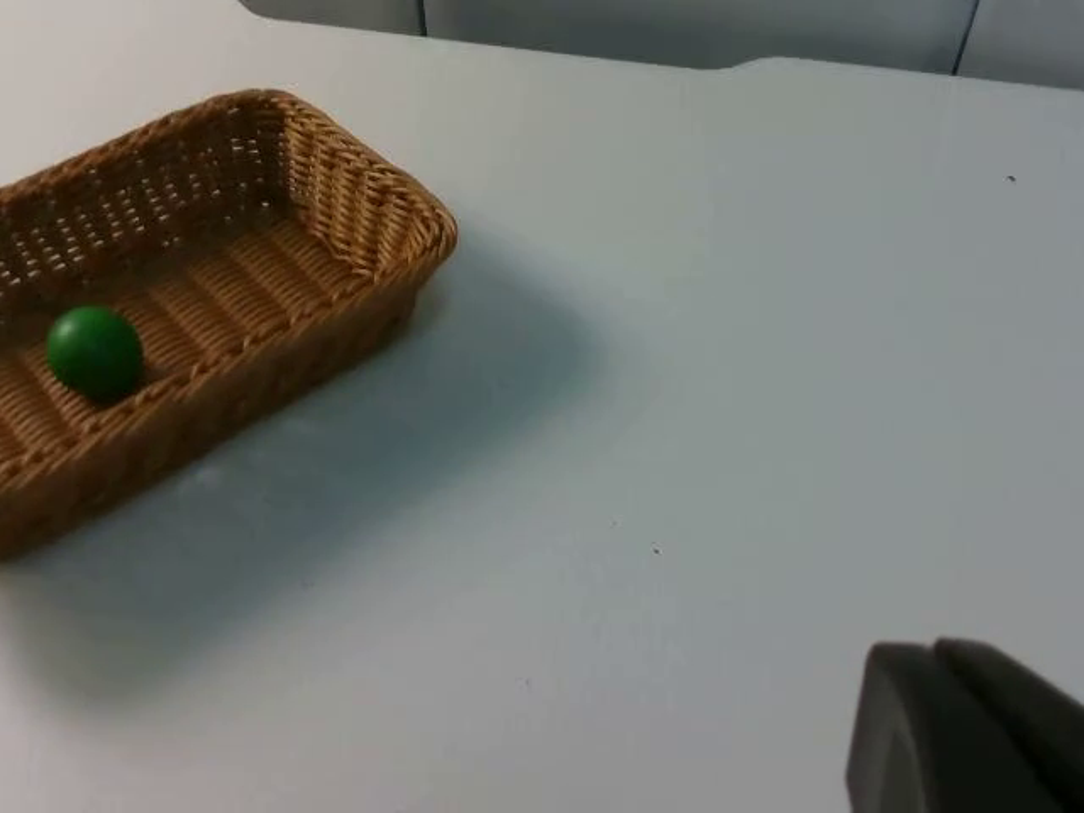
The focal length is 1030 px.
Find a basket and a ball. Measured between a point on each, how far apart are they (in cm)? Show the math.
Basket: at (365, 161), depth ≈ 54.4 cm
Ball: at (94, 351), depth ≈ 48.4 cm
Difference in the image plane ≈ 15.6 cm
Depth difference = 54.4 - 48.4 = 6.0 cm
Total distance = sqrt(difference in the image plane^2 + depth difference^2) = sqrt(15.6^2 + 6.0^2) = 16.7 cm
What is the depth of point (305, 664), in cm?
41.7
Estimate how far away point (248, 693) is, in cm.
40.9
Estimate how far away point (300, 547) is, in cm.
45.5
